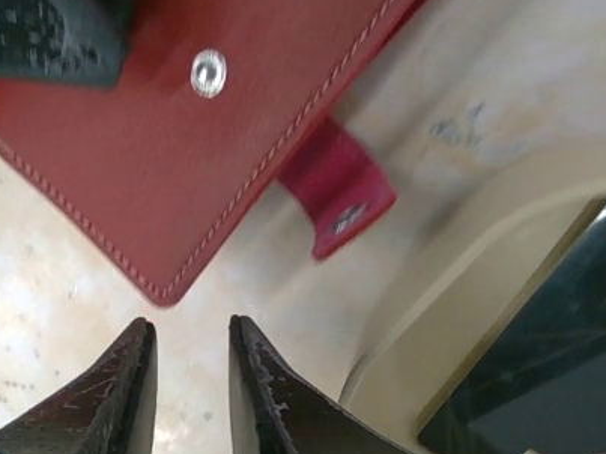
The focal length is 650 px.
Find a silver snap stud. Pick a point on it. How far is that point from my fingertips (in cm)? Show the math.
Where the fingertips would meet: at (192, 329), depth ≈ 14.9 cm
Silver snap stud: at (211, 62), depth ≈ 13.9 cm
Forward = object depth - fingertip depth = 13.9 - 14.9 = -1.0 cm
Right of the fingertips ≈ 0.4 cm
Down from the fingertips ≈ -5.8 cm
Total distance = √(forward² + right² + down²) = √((-1.0)² + 0.4² + (-5.8)²) = 5.9 cm
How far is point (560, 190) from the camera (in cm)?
11.1
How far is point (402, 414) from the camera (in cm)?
18.1
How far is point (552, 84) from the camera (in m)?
0.143
